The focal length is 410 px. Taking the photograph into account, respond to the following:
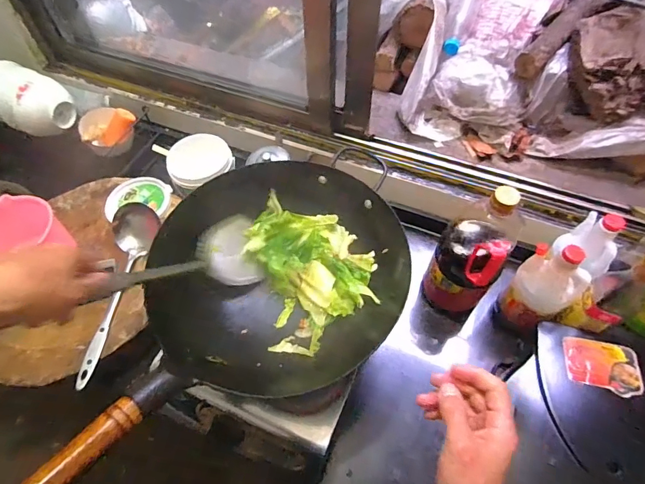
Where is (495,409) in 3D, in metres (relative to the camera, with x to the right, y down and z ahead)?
(0.155, 0.150, 0.365)

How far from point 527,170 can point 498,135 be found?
91mm

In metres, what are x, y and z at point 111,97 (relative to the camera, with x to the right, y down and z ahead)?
(-0.493, -0.339, 0.953)

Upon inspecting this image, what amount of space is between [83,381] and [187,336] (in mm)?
209

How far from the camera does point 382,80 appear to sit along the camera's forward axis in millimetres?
939

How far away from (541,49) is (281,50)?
2.009 feet

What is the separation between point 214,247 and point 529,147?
0.657 m

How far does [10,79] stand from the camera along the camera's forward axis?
882 millimetres

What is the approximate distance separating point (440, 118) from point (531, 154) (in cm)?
19.9

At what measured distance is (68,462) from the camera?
37.2 centimetres

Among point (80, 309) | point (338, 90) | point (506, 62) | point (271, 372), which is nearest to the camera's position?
point (271, 372)

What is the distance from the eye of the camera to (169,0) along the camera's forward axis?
5.016 ft

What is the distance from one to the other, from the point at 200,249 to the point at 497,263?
43.3 centimetres

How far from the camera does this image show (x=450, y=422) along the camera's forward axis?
1.171ft

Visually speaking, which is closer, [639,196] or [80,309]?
[80,309]

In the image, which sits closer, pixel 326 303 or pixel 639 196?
pixel 326 303

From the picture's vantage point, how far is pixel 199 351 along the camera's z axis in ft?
1.875

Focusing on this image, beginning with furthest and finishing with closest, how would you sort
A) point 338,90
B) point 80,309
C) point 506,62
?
point 506,62, point 338,90, point 80,309

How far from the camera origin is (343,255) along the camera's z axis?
62.2 cm

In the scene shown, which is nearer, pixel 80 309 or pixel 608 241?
pixel 608 241

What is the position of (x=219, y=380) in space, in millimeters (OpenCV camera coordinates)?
(-146, 196, 575)

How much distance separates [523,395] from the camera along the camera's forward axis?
575mm

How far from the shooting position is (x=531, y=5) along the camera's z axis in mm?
854
